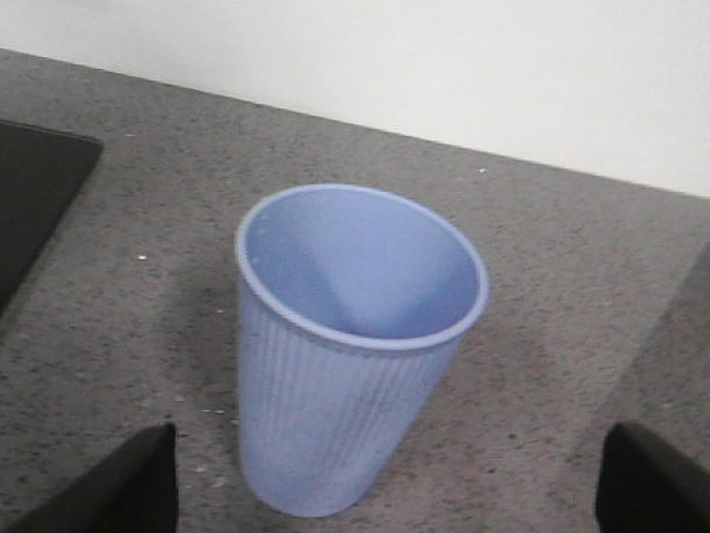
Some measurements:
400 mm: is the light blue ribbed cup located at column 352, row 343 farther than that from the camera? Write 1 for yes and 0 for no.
0
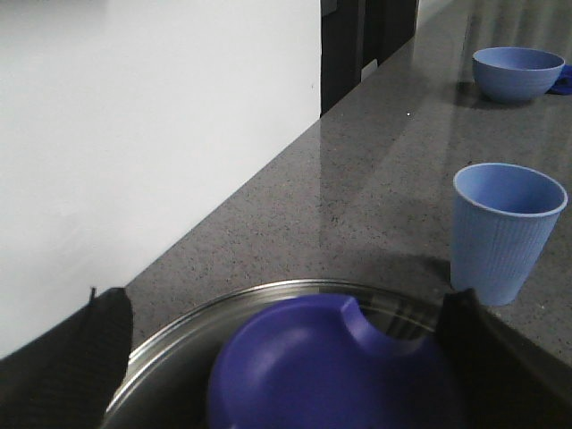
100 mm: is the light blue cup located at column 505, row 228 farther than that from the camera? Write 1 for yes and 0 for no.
1
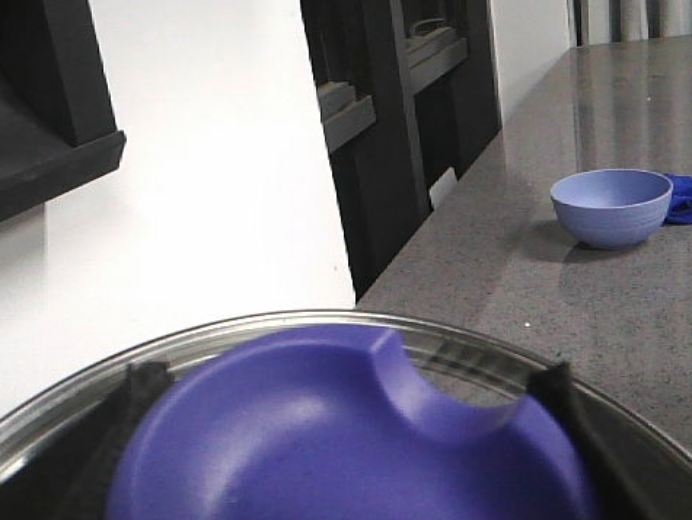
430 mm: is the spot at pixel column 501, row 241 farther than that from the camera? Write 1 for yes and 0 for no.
1
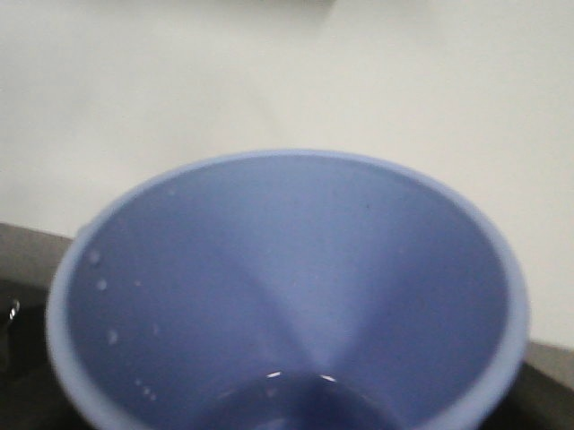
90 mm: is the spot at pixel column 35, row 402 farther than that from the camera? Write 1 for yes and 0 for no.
0
